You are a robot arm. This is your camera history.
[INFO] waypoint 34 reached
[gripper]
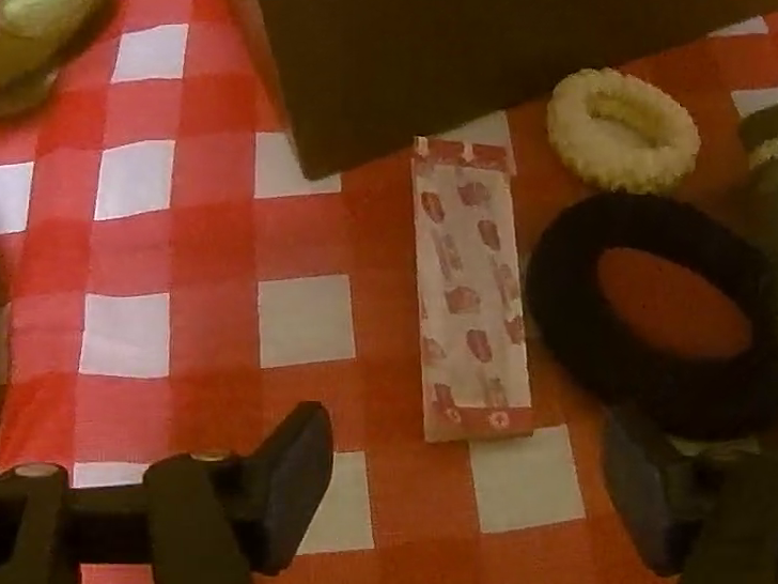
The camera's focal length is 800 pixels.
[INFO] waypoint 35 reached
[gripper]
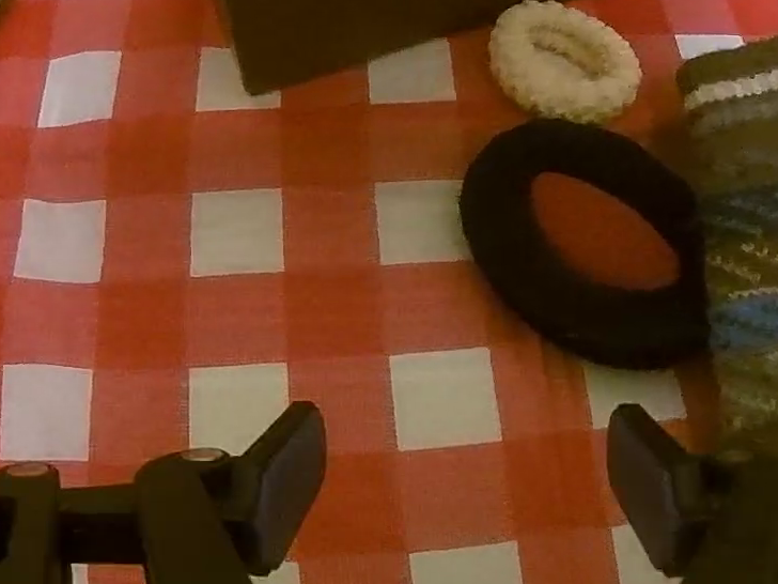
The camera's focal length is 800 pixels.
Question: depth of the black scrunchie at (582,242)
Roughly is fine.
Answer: Roughly 23 cm

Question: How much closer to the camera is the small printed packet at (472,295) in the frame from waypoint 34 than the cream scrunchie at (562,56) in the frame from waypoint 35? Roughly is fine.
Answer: 4 cm

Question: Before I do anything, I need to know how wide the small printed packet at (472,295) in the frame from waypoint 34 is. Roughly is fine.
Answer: Roughly 3 cm

